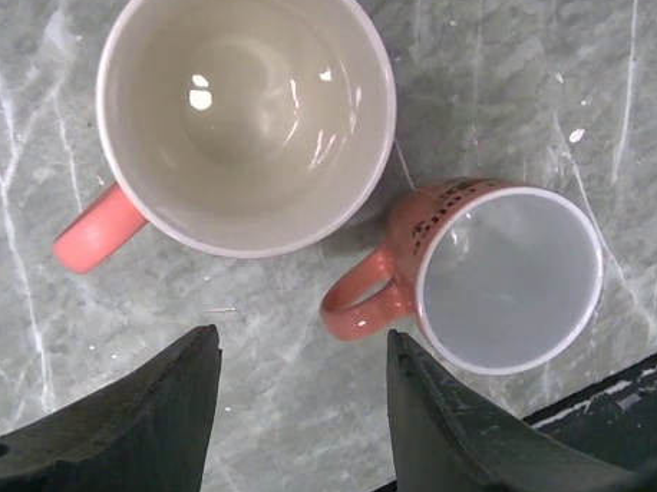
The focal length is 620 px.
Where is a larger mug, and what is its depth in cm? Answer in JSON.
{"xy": [244, 101], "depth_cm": 26.0}
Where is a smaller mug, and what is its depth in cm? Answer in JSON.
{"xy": [508, 280], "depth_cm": 26.5}
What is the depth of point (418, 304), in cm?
21.1
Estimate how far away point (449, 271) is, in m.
0.29
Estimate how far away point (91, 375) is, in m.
0.29
